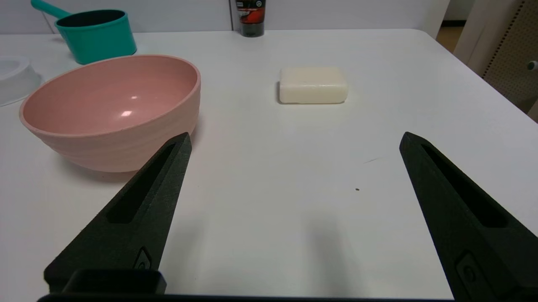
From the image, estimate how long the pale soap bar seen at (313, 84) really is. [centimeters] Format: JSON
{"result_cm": 8.6}
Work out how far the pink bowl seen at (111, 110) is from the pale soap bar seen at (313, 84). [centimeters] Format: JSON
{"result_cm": 23.8}
